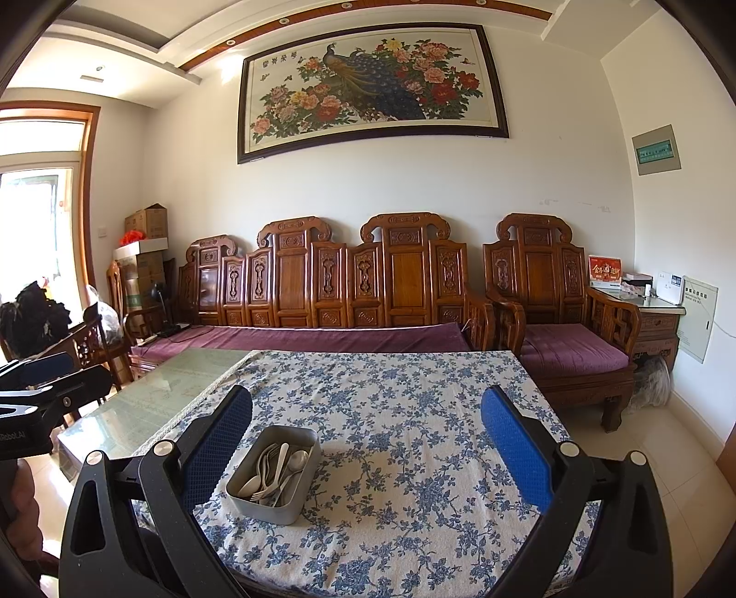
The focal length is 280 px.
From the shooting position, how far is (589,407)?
1049mm

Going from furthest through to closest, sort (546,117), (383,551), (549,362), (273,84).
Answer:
(273,84) → (546,117) → (549,362) → (383,551)

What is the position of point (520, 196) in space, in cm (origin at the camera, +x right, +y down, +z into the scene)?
(93.9, -69.9, 144.7)

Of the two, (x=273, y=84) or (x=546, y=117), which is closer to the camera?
(x=546, y=117)

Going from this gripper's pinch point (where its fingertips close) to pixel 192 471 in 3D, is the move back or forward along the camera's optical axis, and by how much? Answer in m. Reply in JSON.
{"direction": "back", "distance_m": 0.064}

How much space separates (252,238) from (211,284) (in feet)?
1.565

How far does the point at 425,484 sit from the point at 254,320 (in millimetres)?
1633

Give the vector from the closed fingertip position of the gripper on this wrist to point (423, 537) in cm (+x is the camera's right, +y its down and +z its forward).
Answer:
(8.5, 30.5, 19.1)

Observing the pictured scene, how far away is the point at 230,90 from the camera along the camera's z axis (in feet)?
5.079

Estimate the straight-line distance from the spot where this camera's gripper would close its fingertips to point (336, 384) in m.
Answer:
0.713

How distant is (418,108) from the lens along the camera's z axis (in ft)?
4.613

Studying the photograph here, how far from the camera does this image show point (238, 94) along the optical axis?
155.1 centimetres

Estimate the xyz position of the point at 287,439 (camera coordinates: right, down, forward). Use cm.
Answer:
(-16.8, 27.4, 54.5)

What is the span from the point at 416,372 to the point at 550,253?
1.237 m

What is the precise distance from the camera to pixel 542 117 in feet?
4.134

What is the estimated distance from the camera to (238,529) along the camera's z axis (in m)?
0.325

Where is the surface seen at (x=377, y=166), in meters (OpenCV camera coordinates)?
(0.071, -0.879, 1.569)

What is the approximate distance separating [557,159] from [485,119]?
0.535 meters

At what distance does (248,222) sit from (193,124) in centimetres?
114.3

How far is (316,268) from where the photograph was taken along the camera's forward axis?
1.708m

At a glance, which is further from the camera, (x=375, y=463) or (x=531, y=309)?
(x=531, y=309)

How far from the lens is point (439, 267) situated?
1571 mm

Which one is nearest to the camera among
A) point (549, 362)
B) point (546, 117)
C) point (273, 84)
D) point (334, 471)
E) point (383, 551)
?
point (383, 551)

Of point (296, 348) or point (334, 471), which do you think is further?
point (296, 348)

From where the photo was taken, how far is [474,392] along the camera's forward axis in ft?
2.324

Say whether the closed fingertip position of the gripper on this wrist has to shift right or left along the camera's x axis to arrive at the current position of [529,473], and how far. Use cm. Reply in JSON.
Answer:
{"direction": "right", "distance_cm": 5.2}

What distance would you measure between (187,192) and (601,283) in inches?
121.67
